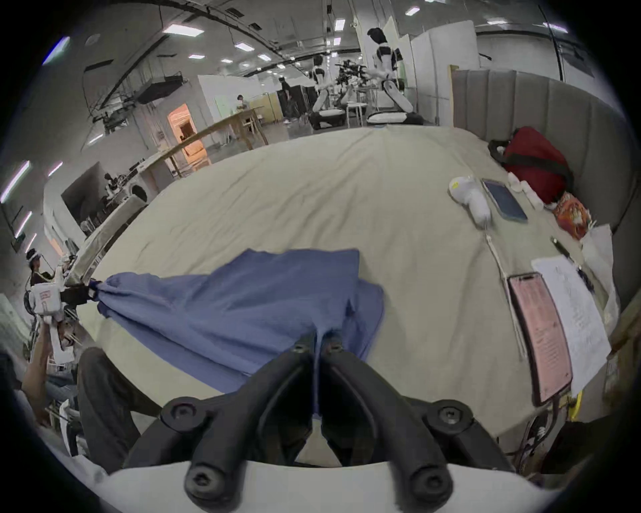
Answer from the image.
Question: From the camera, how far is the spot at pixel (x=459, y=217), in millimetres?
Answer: 255

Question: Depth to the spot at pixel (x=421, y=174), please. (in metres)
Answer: 0.365

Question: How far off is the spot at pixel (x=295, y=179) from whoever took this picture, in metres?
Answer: 0.458

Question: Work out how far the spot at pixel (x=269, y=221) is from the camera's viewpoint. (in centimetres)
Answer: 34.1

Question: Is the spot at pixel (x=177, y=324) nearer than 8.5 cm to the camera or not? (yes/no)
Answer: no

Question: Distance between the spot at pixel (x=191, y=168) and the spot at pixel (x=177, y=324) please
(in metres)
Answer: 6.533

